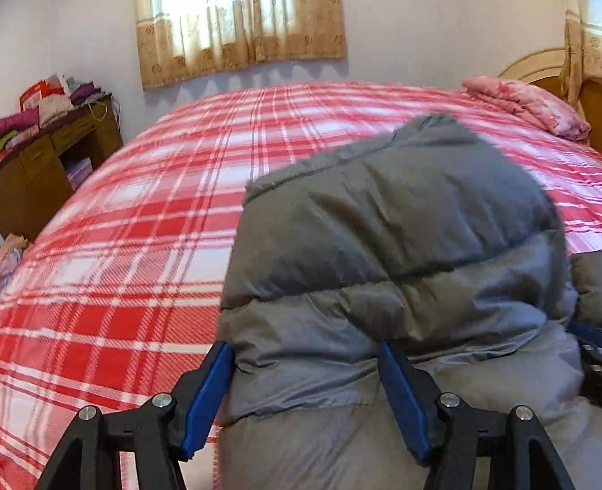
Where in the image do you see the grey puffer jacket, and how far from the camera (in centimetres)? Not visible? Then just say "absent".
Answer: column 390, row 251, 11.1 cm
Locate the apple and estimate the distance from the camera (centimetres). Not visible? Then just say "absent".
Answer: absent
Does pixel column 199, row 131 lie farther from the camera than the plaid bed at column 121, row 242? Not visible? Then just say "absent".
Answer: yes
Could you estimate how far pixel column 371, row 475 is from the camera (centimetres)? Tell me briefly.
Answer: Pixel column 371, row 475 is at a depth of 6.6 cm.
